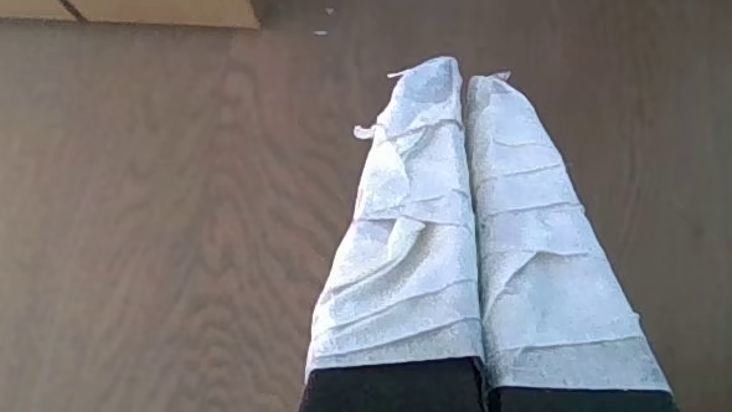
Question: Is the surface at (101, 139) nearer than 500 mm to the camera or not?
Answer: no

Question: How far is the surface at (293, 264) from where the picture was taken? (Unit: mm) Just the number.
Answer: 685

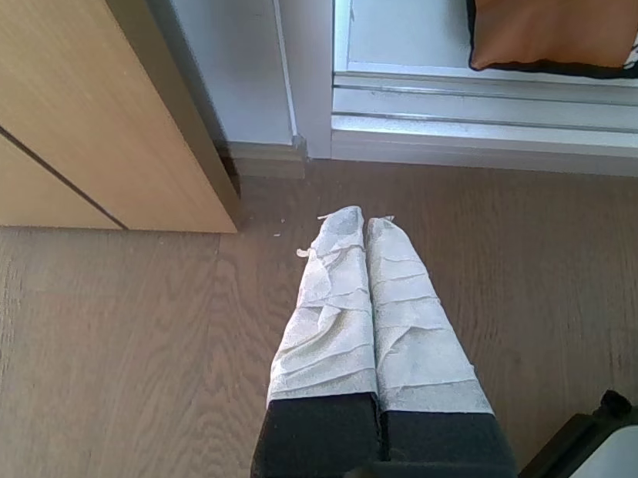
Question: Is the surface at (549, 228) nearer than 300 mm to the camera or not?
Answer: no

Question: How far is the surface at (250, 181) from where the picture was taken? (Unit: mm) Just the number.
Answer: 741

